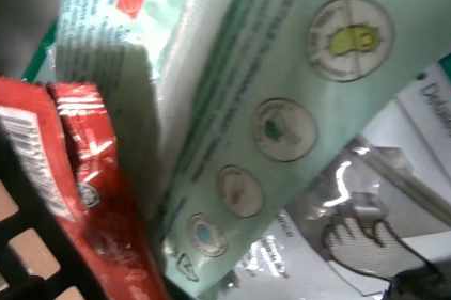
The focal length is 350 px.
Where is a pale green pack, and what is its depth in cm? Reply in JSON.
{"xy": [324, 45], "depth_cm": 5.6}
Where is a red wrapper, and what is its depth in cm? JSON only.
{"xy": [96, 216], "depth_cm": 9.0}
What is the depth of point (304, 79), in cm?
6.0
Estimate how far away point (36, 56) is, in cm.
13.1
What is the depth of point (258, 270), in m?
0.111
